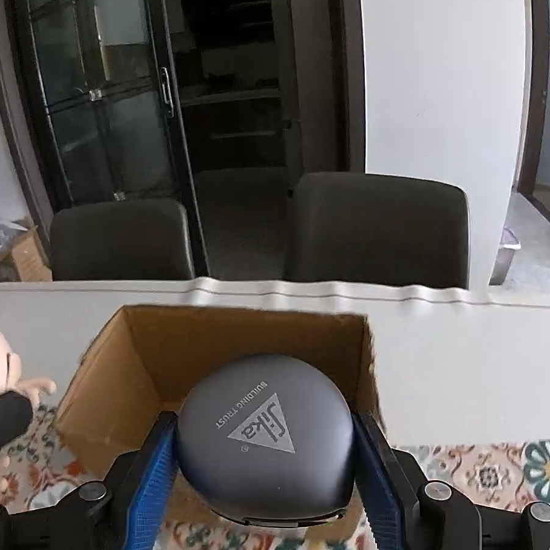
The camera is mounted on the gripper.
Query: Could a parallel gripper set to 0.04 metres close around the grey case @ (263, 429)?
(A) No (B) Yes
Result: (A) No
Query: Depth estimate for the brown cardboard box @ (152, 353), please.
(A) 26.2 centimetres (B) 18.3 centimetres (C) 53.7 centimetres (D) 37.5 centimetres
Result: (D) 37.5 centimetres
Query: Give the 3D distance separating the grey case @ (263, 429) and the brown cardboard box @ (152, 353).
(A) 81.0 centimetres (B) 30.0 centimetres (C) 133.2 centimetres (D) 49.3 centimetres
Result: (B) 30.0 centimetres
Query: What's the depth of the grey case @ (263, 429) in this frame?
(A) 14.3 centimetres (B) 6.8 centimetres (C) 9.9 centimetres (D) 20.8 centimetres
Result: (C) 9.9 centimetres
